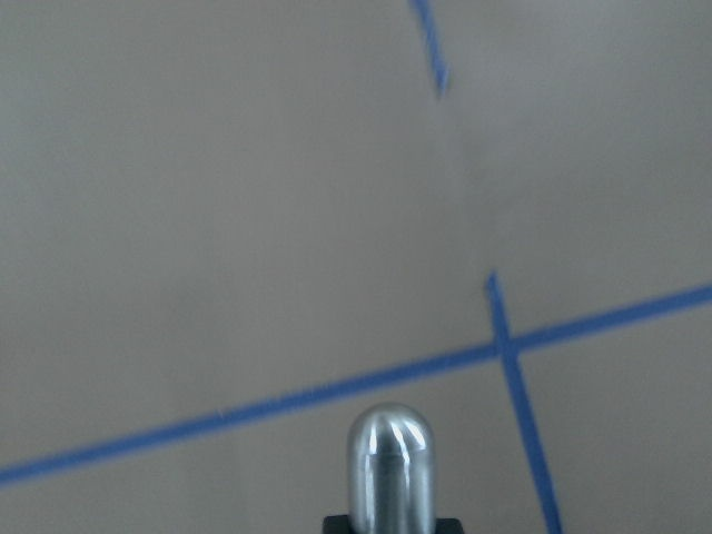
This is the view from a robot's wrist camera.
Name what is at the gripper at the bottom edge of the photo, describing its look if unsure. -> A shiny, round-ended silver metal piece
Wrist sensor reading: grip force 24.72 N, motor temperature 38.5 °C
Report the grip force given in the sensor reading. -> 24.72 N
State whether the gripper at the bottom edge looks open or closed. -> It can't be clearly told from this view whether the gripper is open or closed.
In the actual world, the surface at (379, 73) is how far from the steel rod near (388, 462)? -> The segment joining the surface at (379, 73) and the steel rod near (388, 462) has a length of 31.1 centimetres.
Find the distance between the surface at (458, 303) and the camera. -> Relative to the camera, the surface at (458, 303) sits at a depth of 34.0 centimetres.
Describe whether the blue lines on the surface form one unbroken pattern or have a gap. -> They have a gap
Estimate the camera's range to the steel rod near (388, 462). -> Looking through the camera, the steel rod near (388, 462) is about 13.9 centimetres away.
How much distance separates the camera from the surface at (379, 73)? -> In this image, the depth of the surface at (379, 73) is roughly 38.1 centimetres.
